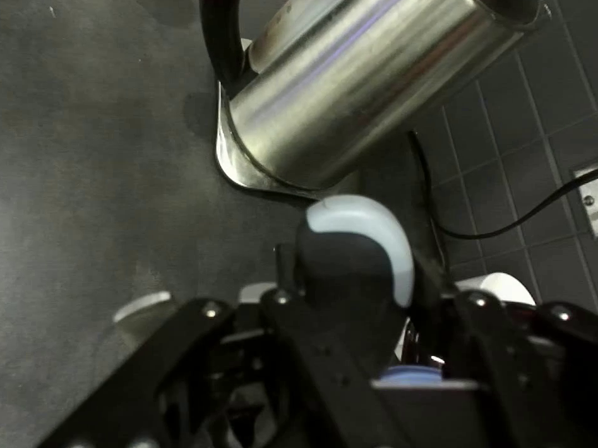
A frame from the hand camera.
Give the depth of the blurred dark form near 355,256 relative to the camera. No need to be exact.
0.15 m
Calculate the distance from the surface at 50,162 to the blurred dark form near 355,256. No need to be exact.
0.28 m
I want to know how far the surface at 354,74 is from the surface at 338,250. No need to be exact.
0.20 m
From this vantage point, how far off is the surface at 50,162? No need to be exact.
0.34 m
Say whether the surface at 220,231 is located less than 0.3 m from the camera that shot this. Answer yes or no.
No
